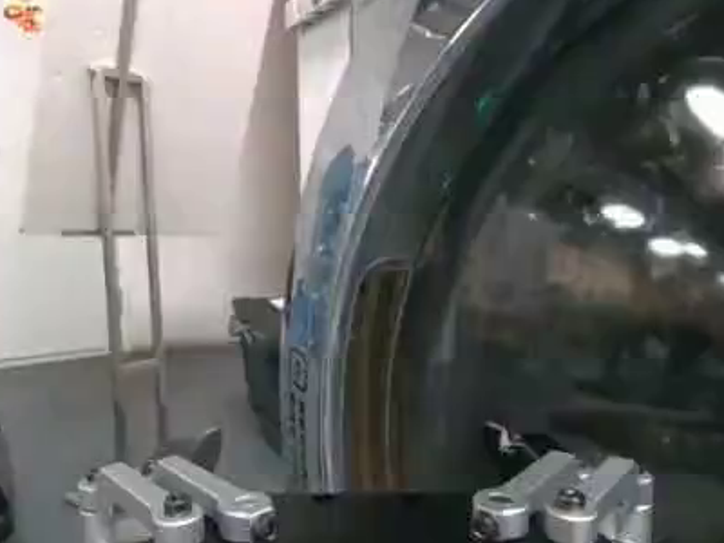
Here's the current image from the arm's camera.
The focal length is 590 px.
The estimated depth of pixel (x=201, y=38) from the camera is 5ft.
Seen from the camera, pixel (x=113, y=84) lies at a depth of 4ft.
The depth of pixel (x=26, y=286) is 9ft.
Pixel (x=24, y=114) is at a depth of 9ft.
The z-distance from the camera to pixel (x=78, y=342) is 10ft.
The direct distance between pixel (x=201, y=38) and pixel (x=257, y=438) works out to 4ft.
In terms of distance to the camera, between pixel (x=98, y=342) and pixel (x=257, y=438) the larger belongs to pixel (x=98, y=342).
